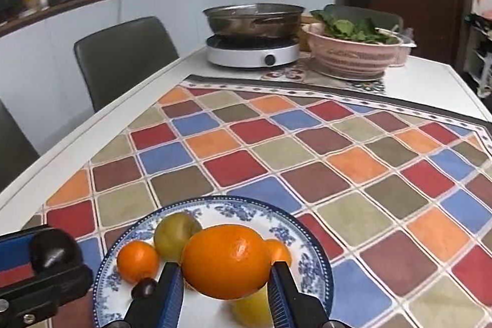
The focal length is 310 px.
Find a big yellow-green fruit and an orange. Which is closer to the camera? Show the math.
Big yellow-green fruit: pixel (174, 230), depth ≈ 27.3 cm
Orange: pixel (224, 259), depth ≈ 11.0 cm
Depths: 11.0 < 27.3
Answer: orange
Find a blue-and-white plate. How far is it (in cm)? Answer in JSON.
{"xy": [205, 316], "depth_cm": 24.9}
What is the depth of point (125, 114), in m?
0.583
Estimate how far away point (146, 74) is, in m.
0.895
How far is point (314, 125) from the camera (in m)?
0.490
